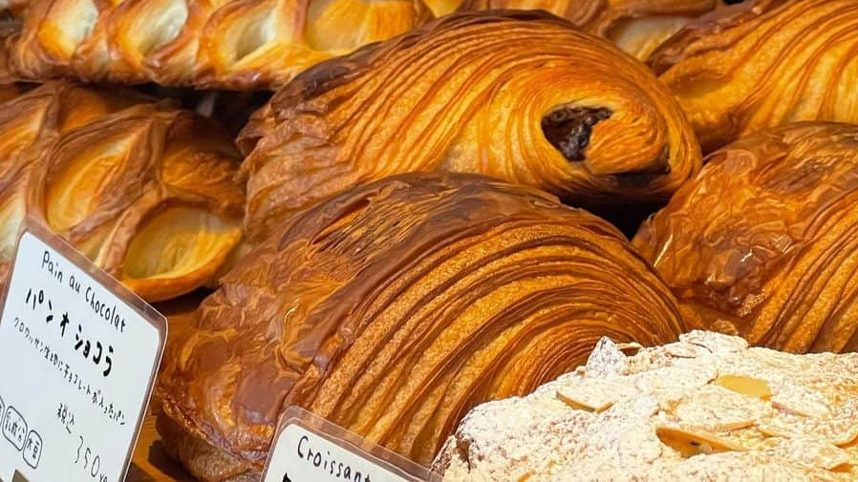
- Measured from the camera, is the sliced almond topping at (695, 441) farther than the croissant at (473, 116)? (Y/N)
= N.
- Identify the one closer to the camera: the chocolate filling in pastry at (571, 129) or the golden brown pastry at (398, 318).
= golden brown pastry
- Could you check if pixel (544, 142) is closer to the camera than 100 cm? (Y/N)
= Y.
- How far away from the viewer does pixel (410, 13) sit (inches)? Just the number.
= 28.6
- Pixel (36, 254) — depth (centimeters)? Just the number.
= 59.0
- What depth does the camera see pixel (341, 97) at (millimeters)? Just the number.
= 631
